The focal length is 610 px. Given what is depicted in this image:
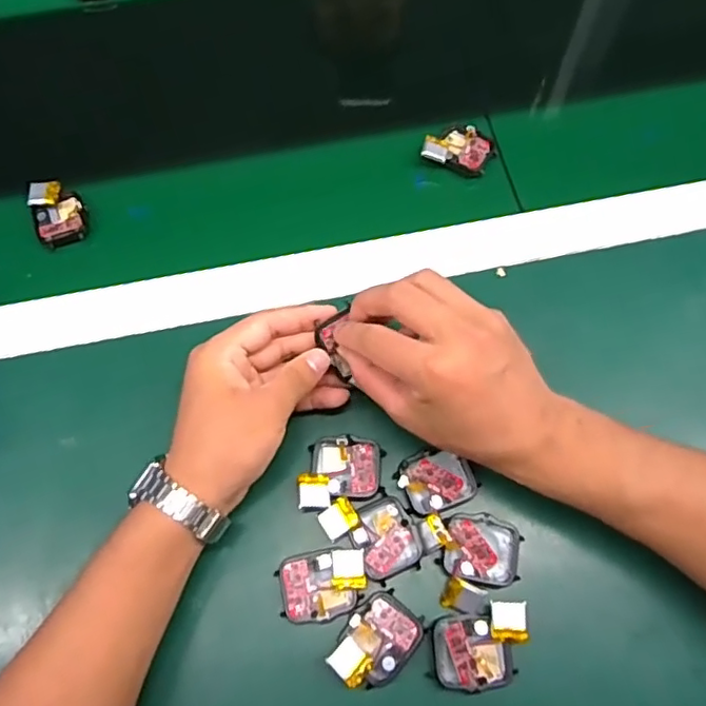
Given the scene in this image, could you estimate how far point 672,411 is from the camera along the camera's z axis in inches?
16.58

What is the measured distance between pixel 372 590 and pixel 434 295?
0.581 feet

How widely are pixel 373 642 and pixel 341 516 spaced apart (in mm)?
71

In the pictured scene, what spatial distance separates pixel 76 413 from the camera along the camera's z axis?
1.327ft

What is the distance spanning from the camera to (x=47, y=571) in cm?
37.4

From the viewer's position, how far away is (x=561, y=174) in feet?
2.454

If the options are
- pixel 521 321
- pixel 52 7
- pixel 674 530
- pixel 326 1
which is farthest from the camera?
pixel 326 1

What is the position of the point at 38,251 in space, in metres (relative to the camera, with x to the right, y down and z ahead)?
(-0.235, -0.076, 0.456)

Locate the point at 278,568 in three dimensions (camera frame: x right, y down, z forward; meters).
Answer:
(-0.044, 0.128, 0.362)

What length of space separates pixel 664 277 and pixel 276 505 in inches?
12.27

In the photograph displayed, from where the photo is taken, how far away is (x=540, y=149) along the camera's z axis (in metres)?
0.758

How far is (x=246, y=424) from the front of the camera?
33.5 centimetres

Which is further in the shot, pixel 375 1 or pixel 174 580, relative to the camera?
pixel 375 1

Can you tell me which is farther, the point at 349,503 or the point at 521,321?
the point at 521,321

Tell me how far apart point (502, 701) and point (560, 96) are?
2.707 feet

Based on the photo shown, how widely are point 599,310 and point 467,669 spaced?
256 millimetres

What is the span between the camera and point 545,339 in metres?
0.444

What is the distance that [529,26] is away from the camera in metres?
0.996

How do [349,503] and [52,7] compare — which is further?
[52,7]

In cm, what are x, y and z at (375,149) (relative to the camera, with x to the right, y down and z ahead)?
(1.8, -15.8, 47.4)

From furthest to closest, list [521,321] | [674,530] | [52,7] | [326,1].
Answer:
[326,1], [52,7], [521,321], [674,530]

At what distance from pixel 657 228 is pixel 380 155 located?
0.702ft

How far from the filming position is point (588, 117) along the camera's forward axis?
702mm
